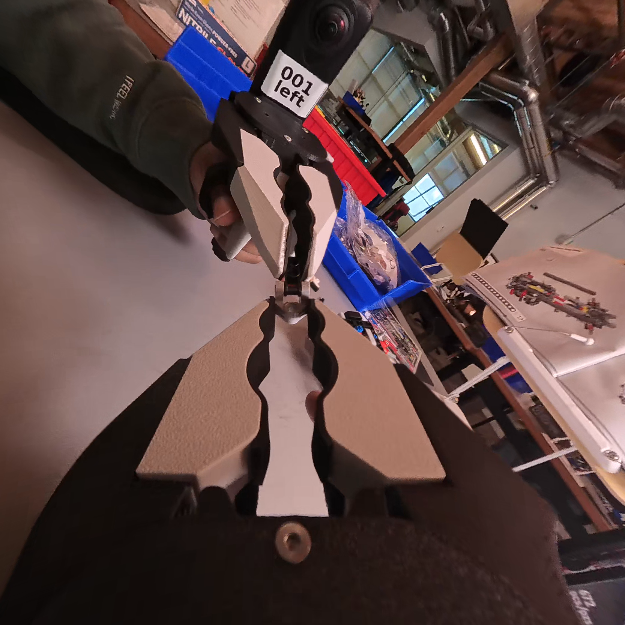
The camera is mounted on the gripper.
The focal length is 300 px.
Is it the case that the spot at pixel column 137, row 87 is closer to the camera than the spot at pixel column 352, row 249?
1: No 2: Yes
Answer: 2: Yes
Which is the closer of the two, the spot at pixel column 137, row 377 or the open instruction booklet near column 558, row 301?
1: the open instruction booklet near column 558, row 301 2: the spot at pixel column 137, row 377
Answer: 2: the spot at pixel column 137, row 377
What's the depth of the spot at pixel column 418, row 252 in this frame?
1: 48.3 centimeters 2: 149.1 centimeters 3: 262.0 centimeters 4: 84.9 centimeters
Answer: 3: 262.0 centimeters
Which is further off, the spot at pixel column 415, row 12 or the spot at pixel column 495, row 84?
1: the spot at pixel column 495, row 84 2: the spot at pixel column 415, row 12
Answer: 2: the spot at pixel column 415, row 12
